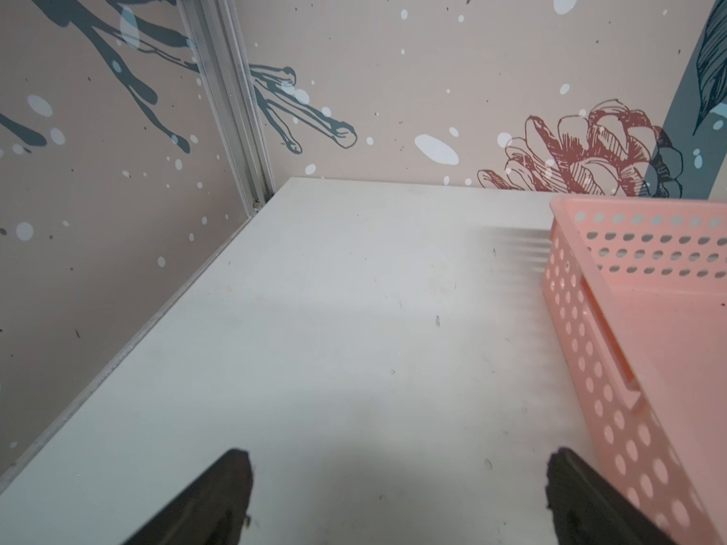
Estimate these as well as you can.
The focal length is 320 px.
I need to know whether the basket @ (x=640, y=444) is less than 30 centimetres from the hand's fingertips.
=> Yep.
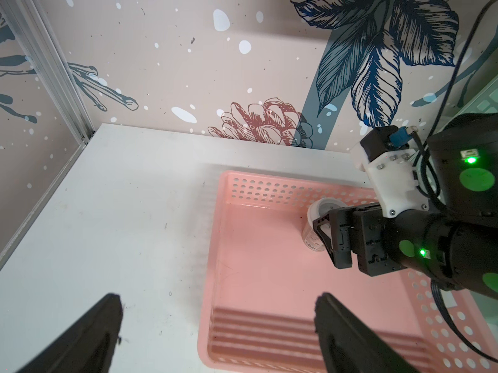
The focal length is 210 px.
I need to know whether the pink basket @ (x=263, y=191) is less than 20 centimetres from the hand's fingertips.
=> Nope.
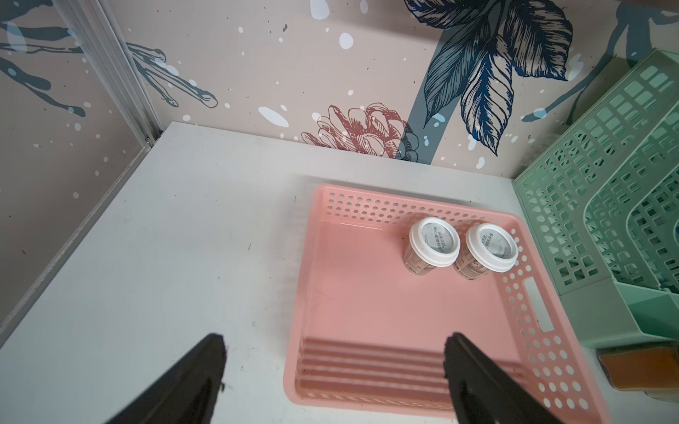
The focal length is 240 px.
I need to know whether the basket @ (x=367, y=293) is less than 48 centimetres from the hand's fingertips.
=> Yep.
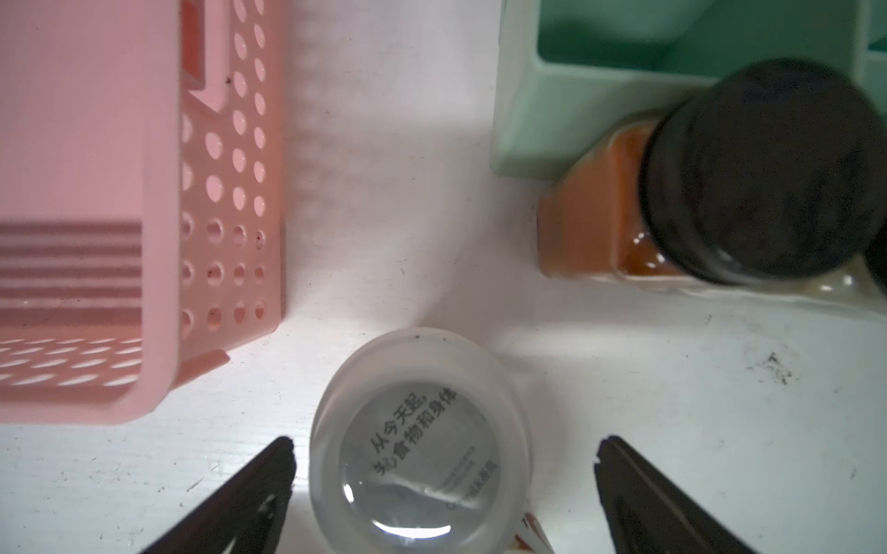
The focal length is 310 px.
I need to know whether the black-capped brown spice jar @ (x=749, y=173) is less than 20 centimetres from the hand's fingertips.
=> Yep.
